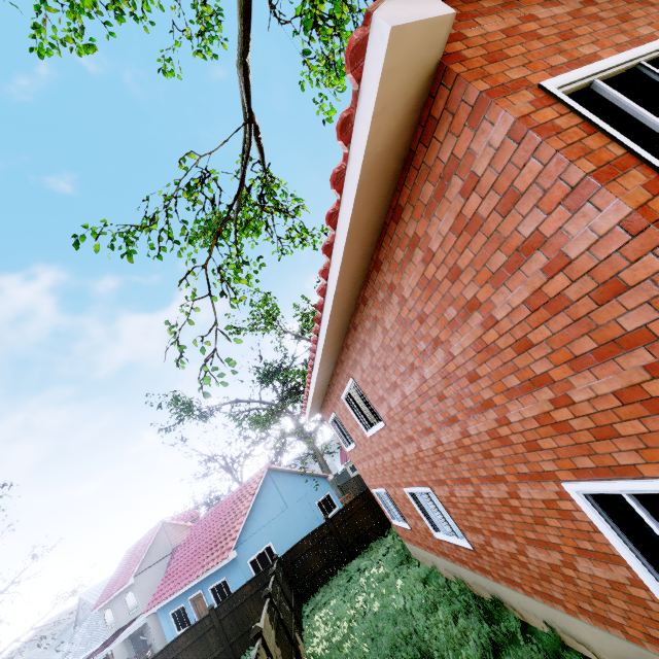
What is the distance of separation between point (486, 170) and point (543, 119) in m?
0.47

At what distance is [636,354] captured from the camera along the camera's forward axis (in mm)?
2432

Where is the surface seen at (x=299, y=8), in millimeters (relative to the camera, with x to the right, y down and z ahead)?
(-481, -5076, 5215)

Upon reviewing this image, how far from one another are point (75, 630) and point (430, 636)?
6051 centimetres

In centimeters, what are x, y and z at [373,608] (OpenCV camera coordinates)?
(138, 876, 1036)

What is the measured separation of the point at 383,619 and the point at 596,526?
9.04 meters

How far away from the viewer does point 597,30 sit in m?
3.18

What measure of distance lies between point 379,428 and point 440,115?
6.97m

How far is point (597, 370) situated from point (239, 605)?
18.8m

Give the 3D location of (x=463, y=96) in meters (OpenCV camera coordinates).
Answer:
(1.06, -1.84, 2.60)

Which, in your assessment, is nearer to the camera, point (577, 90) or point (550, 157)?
point (550, 157)

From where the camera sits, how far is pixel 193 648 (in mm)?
14492

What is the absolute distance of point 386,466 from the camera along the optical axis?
9484 millimetres

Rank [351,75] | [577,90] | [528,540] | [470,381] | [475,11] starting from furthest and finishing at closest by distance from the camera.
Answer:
[528,540]
[470,381]
[475,11]
[577,90]
[351,75]

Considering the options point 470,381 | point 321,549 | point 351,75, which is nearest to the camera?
point 351,75

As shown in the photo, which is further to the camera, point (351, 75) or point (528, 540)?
point (528, 540)

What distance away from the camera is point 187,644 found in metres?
14.5

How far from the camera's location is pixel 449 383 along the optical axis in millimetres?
4707

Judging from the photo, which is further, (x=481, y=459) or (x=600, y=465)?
(x=481, y=459)

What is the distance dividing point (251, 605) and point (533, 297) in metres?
18.9

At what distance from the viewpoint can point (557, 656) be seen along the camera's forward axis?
211 inches

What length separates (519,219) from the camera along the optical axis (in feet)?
8.85

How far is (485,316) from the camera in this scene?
3.52m
